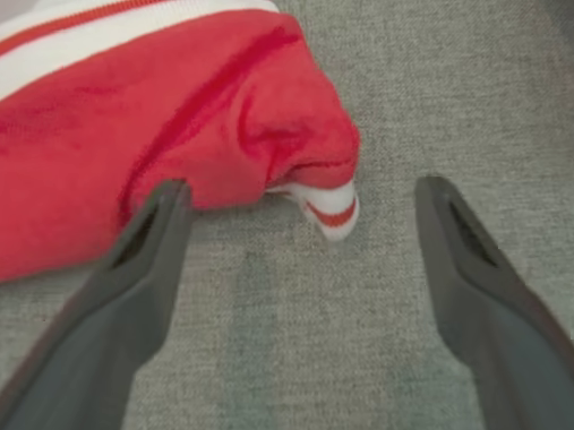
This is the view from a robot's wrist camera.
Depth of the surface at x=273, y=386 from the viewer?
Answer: 14.2 cm
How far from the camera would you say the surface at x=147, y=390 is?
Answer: 14.4 cm
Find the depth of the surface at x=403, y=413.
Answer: 13.9 cm
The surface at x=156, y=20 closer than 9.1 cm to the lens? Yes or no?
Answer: No
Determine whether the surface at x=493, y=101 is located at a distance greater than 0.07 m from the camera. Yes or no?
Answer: Yes
